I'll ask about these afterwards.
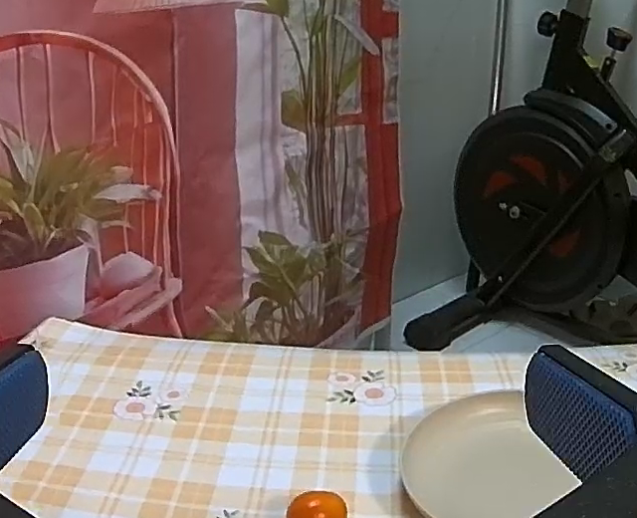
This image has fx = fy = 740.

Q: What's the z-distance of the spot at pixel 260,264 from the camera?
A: 1.091 metres from the camera.
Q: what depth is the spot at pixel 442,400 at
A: The depth is 0.648 metres.
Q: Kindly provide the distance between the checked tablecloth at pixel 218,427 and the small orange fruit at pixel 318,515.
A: roughly 0.161 metres
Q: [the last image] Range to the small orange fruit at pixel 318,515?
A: Approximately 0.480 metres.
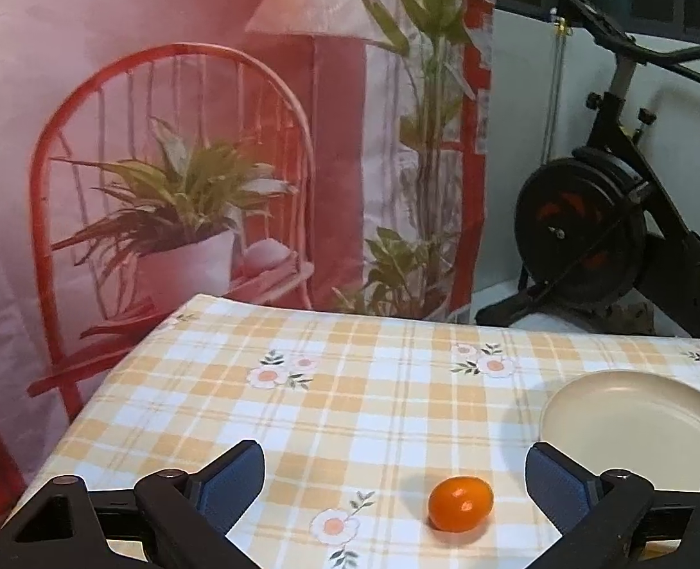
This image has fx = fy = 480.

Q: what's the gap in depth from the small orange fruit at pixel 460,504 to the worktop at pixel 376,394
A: About 0.143 metres further away.
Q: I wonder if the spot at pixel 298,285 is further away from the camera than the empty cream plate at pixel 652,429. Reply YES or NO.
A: YES.
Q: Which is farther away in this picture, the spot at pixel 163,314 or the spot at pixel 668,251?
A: The spot at pixel 668,251.
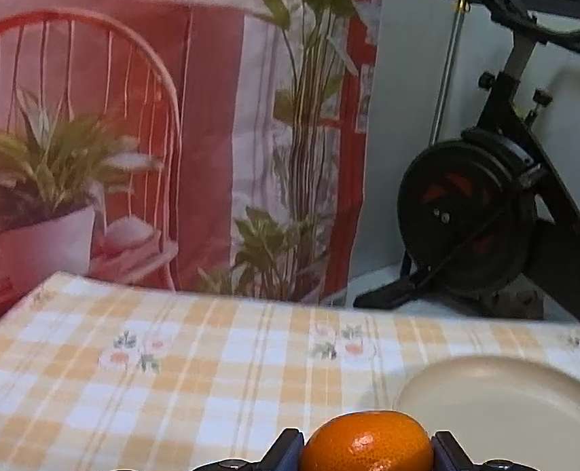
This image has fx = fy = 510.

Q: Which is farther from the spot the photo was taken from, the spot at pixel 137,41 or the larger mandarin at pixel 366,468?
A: That would be the spot at pixel 137,41.
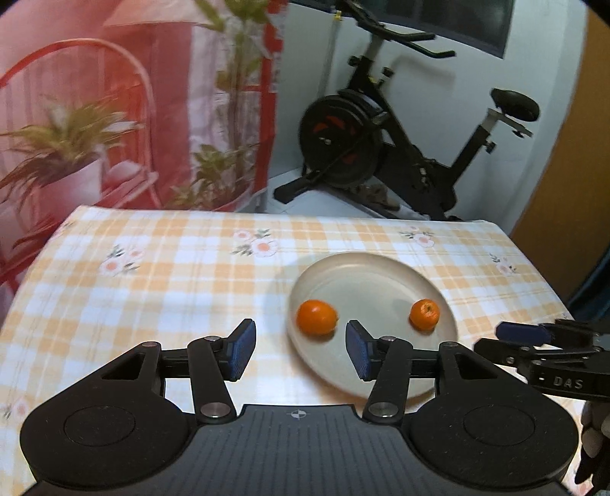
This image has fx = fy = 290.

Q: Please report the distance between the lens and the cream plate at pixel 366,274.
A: Around 0.356 metres.
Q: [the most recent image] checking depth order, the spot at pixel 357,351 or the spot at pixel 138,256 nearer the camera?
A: the spot at pixel 357,351
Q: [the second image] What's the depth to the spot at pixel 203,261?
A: 0.607 metres or so.
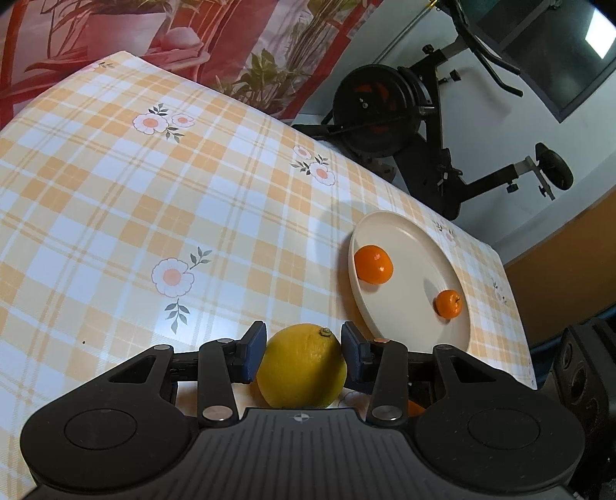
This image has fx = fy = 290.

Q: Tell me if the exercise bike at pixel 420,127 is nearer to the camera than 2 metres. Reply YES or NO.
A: YES.
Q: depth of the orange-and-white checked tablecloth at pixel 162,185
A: Its depth is about 0.218 metres.
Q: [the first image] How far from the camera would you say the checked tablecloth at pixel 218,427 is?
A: Roughly 0.614 metres from the viewpoint.
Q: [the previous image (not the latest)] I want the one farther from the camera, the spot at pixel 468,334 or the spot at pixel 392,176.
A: The spot at pixel 392,176.
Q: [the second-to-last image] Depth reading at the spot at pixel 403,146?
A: Its depth is about 1.092 metres.
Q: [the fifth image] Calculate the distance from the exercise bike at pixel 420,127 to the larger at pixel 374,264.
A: 1.139 metres
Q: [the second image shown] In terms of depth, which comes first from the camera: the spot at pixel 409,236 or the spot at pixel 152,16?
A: The spot at pixel 152,16 sits closer.
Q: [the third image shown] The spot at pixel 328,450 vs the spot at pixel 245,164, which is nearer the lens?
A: Should be the spot at pixel 328,450.
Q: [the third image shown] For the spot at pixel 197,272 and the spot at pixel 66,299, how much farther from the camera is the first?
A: by 0.305 metres
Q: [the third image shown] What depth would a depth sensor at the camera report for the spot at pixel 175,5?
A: Roughly 0.621 metres.
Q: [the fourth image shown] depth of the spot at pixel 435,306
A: The spot at pixel 435,306 sits about 0.297 metres away.
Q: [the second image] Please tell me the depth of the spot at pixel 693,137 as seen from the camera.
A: Approximately 1.156 metres.
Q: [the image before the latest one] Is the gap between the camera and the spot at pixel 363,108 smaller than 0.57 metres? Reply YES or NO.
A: NO.
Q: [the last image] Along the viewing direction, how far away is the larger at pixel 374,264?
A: Roughly 0.260 metres from the viewpoint.
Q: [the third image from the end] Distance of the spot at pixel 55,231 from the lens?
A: Around 0.585 metres.
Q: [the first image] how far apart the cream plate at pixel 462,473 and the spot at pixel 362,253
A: approx 0.747 metres
